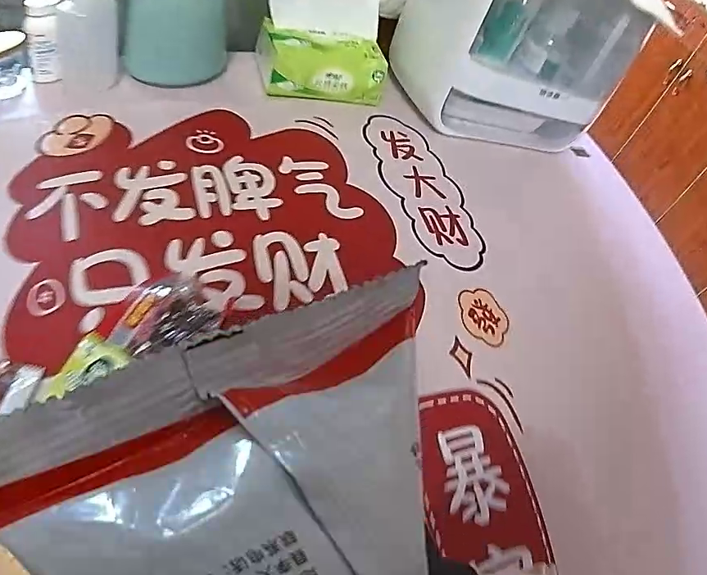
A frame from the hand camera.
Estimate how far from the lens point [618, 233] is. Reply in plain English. Looking through the camera, point [618, 233] is about 603 mm away.
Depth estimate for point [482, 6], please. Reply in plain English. Point [482, 6] sits 442 mm from the camera.
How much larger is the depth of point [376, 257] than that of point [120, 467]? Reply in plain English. Behind point [120, 467], at a greater camera distance, sits point [376, 257], by 371 mm.
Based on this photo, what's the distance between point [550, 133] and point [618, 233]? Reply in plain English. The estimated distance from point [618, 233] to point [550, 133] is 156 mm.
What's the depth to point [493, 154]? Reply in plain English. The range from the camera to point [493, 154] is 598 mm.
